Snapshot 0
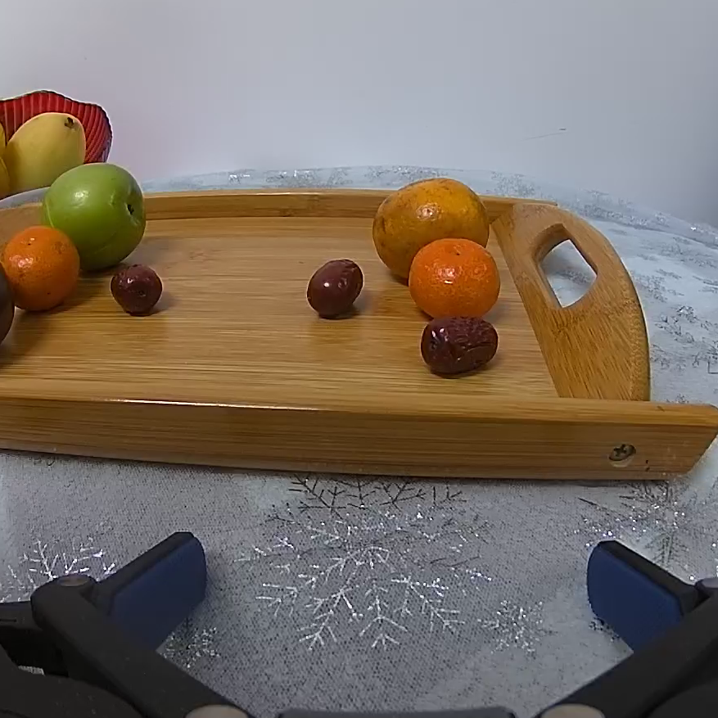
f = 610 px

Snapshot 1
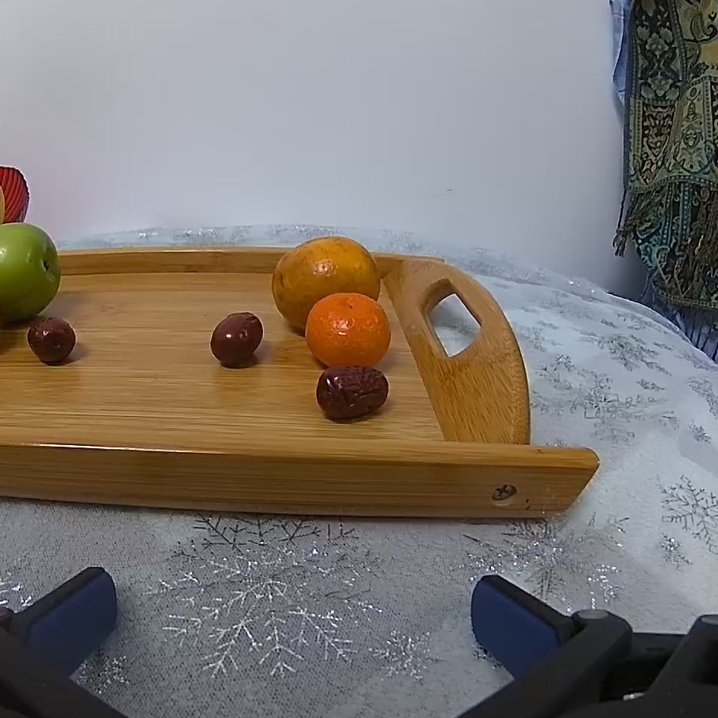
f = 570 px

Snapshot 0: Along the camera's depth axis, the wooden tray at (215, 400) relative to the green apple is closer.
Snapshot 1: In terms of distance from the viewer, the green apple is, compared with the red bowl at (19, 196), closer.
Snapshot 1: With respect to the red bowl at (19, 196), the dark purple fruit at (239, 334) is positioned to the right in the frame.
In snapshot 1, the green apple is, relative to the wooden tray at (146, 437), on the left.
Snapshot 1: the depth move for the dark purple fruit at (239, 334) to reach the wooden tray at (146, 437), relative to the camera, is closer
